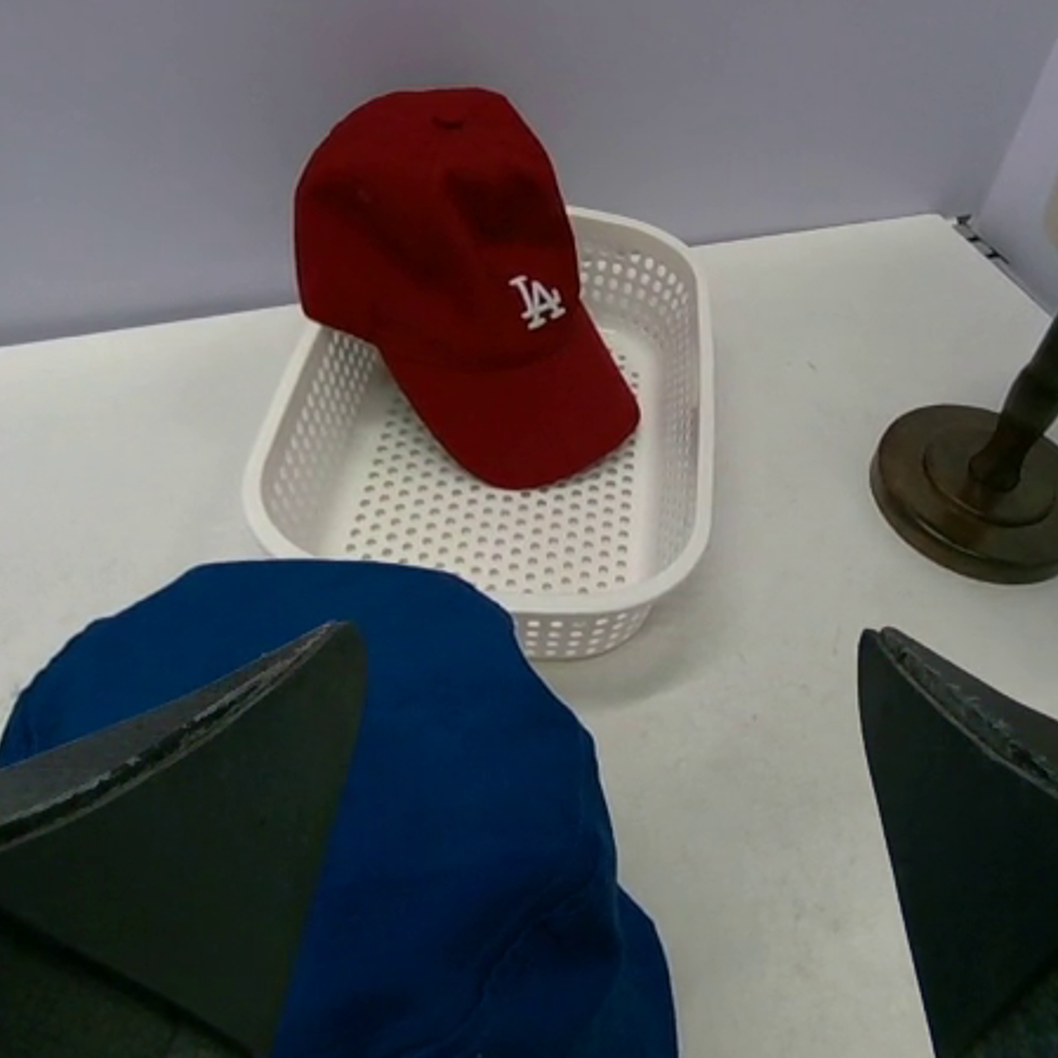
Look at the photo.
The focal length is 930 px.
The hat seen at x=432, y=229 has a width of 15 cm.
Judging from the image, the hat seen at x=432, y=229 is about 24 cm long.
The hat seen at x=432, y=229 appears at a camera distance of 52 cm.
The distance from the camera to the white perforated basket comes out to 58 cm.
